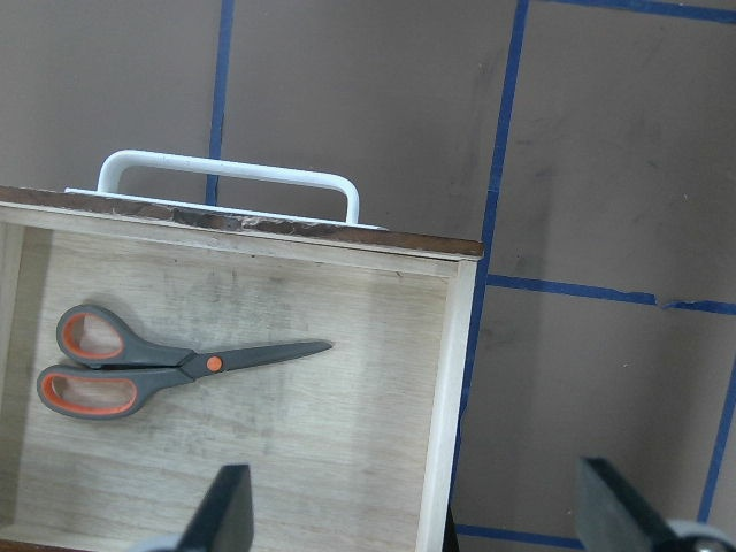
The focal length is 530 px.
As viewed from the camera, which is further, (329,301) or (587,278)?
(587,278)

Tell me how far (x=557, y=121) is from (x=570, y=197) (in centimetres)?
6.5

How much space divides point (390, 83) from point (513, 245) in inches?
6.83

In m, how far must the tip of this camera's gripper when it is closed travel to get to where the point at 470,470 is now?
0.36

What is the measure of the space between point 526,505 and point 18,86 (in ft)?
1.92

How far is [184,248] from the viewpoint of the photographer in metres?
0.37

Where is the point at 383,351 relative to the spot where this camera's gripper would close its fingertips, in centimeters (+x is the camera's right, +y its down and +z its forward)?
(-0.5, -0.6, 20.6)

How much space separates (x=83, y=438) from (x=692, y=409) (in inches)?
19.63

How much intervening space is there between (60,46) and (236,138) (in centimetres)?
16.9

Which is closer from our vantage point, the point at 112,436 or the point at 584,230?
the point at 112,436

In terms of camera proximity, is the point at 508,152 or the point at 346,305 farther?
the point at 508,152

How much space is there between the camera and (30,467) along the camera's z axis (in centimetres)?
36.9

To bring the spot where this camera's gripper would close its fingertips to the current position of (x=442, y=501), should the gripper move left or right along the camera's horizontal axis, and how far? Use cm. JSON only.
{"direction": "right", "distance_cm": 3.2}

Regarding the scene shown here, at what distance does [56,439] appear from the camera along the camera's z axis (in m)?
0.37

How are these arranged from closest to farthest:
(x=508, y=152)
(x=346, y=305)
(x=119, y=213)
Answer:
(x=119, y=213)
(x=346, y=305)
(x=508, y=152)

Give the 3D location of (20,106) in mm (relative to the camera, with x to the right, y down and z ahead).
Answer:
(-309, -145, 460)

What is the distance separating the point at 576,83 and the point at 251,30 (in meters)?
0.28

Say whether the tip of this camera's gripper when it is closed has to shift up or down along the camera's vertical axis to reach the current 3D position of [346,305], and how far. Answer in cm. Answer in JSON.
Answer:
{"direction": "up", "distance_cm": 3.7}

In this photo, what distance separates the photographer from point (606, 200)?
1.487 feet

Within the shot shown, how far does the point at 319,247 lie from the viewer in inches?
12.93

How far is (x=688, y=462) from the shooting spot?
1.574ft

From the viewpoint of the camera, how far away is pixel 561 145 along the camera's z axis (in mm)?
449

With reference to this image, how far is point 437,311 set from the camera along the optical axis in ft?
1.20

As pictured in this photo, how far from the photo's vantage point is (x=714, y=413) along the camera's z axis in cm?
47.3

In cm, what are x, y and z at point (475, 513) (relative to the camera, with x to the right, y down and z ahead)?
(9.4, 22.4, 49.4)

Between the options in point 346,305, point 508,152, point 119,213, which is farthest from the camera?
point 508,152

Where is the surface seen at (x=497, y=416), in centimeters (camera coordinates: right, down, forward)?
(11.1, 13.1, 48.1)
